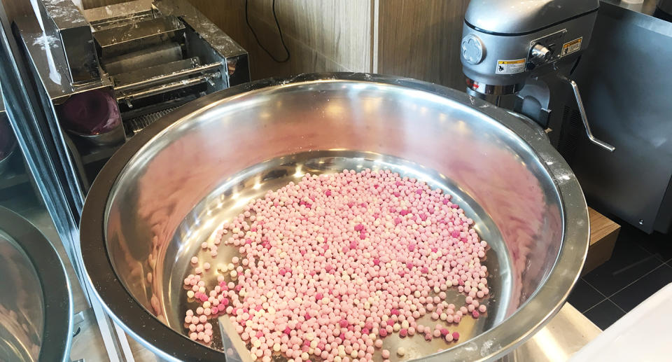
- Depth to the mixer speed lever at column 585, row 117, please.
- In camera coordinates, the mixer speed lever at column 585, row 117 has a depth of 56.0 in.
